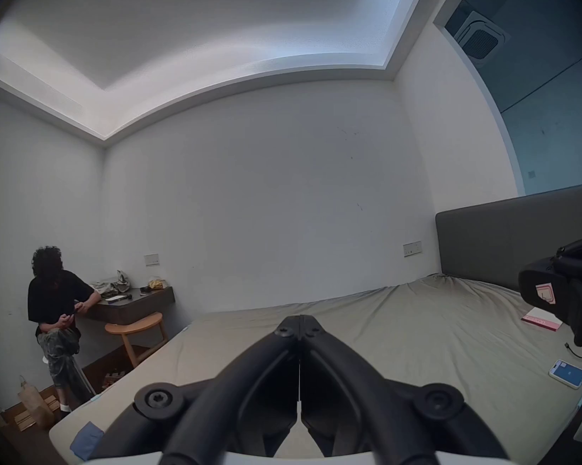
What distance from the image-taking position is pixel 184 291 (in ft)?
4.89

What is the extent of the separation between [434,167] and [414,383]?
152.9 cm

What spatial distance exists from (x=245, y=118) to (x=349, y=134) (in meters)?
0.88

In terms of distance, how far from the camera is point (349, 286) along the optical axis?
4.644 ft

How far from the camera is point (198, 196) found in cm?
150.0

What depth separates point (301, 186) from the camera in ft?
4.77

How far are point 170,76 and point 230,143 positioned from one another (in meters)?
1.19

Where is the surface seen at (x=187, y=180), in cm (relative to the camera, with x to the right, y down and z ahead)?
(-86.8, -43.4, 151.1)

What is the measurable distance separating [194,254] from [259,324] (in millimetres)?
779

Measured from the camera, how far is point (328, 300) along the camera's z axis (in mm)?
1382

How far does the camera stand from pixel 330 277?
142.6cm

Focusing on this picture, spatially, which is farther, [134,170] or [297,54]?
[134,170]

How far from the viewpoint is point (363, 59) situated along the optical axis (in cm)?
135.1

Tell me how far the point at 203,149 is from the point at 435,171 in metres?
1.92

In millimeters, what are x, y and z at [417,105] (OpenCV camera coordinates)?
(1054, -1079, 1248)

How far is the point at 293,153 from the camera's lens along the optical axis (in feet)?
4.80

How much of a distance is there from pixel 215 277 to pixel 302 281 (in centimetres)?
66.7

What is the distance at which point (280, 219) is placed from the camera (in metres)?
1.46

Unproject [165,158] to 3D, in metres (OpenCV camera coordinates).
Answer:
(-1.151, -0.672, 1.533)
